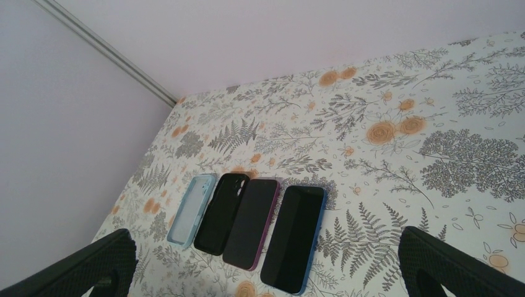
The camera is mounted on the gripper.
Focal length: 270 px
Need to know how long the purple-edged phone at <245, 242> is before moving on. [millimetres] 144 millimetres, roughly.
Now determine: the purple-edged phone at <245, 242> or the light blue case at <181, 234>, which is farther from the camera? The light blue case is further away.
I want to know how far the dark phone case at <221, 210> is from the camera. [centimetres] The camera is 49.3 centimetres from the dark phone case at <221, 210>.
